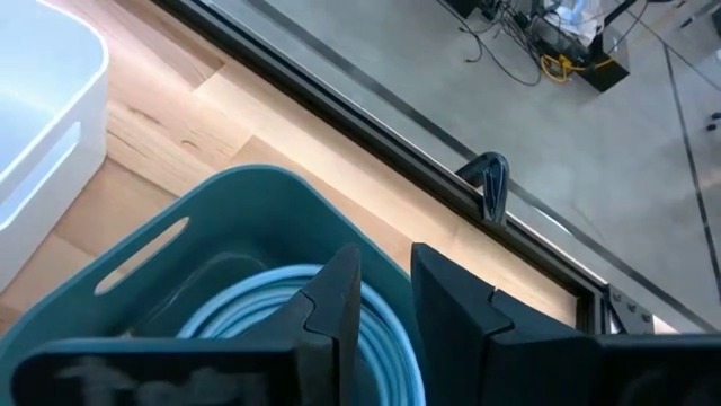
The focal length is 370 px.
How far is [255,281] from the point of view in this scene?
0.623 feet

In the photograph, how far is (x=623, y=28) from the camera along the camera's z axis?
2.755 m

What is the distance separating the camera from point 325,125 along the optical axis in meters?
0.320

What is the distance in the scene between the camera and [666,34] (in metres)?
3.643

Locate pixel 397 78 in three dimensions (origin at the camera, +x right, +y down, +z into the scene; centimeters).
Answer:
(18.9, -61.4, 181.6)

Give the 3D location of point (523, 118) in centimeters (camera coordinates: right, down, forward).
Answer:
(97.8, -49.4, 217.0)

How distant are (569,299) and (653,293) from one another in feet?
7.315

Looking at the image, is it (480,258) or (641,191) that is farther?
(641,191)

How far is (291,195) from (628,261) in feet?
7.983

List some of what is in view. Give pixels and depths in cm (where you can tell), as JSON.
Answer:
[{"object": "light blue coil", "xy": [265, 307]}, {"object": "teal bin", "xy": [214, 213], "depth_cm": 18.6}]

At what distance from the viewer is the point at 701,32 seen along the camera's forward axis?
4137 mm

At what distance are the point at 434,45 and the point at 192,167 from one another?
2.093 m

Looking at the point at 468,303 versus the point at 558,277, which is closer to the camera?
the point at 468,303

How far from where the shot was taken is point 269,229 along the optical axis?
216 millimetres

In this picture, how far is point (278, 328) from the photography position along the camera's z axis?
0.060 metres

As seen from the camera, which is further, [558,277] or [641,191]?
[641,191]

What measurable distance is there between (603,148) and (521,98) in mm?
728

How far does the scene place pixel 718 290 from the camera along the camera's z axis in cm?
231.1
